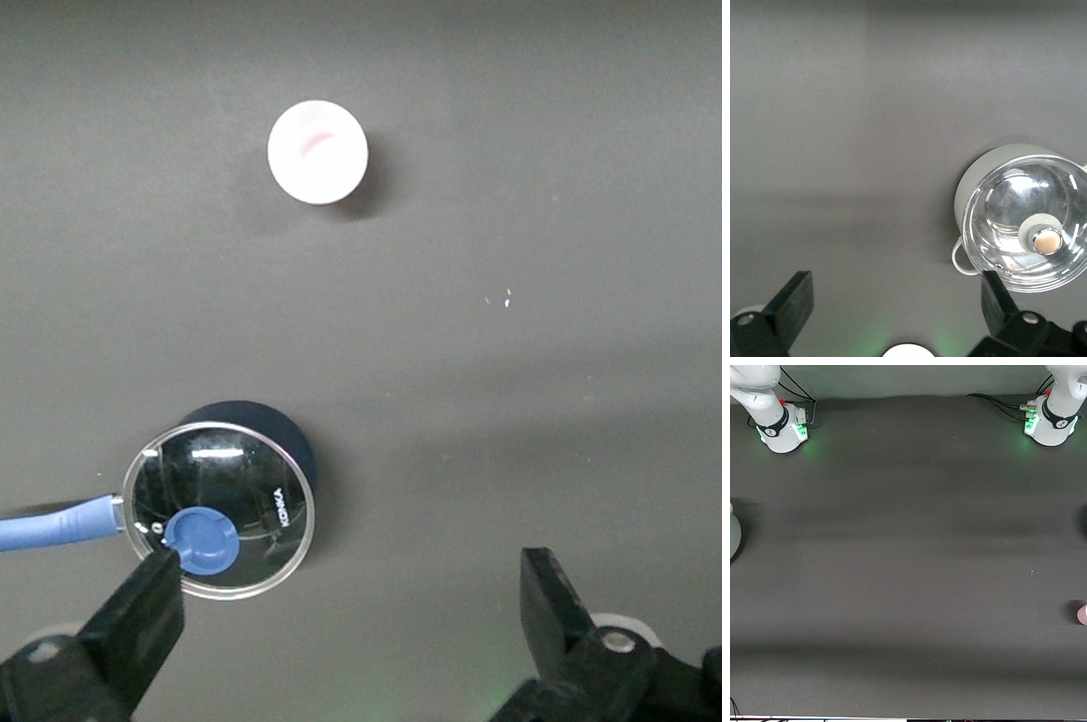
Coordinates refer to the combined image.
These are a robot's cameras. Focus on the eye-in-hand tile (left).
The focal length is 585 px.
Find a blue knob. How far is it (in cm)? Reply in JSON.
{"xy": [205, 539], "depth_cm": 46.4}
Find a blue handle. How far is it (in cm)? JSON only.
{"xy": [17, 527], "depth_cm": 52.9}
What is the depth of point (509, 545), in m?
0.613
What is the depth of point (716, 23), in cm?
49.7
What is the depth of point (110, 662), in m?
0.116
